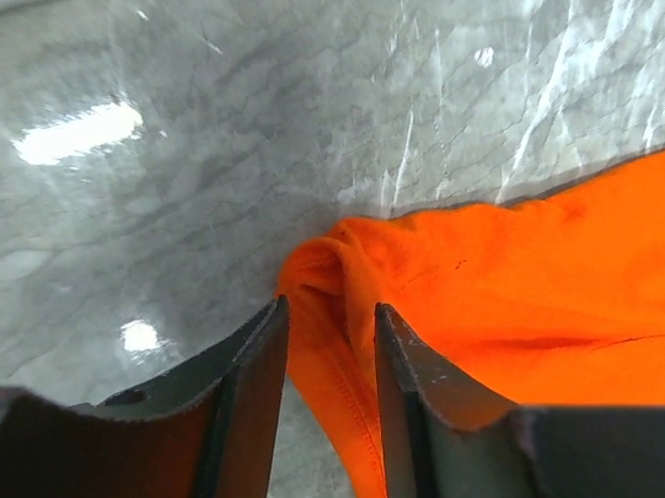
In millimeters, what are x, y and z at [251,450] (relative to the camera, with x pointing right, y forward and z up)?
(-16, 98, -41)

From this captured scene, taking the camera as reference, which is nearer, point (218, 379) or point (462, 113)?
point (218, 379)

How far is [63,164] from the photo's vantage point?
14.3 centimetres

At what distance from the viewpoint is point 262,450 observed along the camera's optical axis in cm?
11.0

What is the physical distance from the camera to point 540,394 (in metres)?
0.203

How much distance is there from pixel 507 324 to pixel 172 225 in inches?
5.15

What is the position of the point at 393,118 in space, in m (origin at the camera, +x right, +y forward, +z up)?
(0.021, 0.166, 0.045)

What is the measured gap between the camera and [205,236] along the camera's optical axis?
0.159 meters

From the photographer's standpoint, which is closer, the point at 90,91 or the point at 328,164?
the point at 90,91

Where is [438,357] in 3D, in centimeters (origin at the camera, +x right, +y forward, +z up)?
(2.2, 9.8, -2.2)

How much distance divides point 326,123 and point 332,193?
0.077ft

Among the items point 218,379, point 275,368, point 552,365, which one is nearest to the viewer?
point 218,379

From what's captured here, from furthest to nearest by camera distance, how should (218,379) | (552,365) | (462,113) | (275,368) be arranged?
(552,365) → (462,113) → (275,368) → (218,379)

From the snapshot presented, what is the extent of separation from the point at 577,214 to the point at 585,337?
2.21 inches

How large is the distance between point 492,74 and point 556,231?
65 mm

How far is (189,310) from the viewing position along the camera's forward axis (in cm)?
16.4

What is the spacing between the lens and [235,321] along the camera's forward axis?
0.169 metres

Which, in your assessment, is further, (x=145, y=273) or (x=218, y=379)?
(x=145, y=273)

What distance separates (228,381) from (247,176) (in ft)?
0.285

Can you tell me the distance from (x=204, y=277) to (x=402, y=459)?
10.7cm

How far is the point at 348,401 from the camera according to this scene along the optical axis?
0.178 metres

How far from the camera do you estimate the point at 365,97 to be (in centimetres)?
16.2

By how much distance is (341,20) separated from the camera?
0.153m
